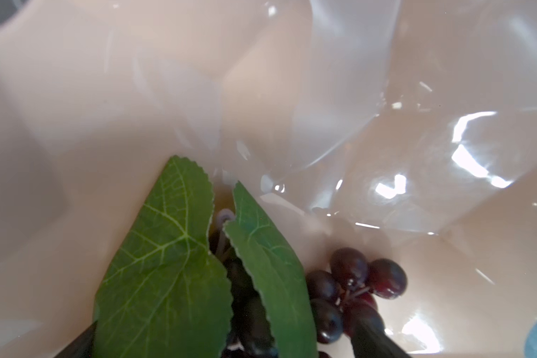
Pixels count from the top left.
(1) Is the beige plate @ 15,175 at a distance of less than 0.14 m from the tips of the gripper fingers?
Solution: Yes
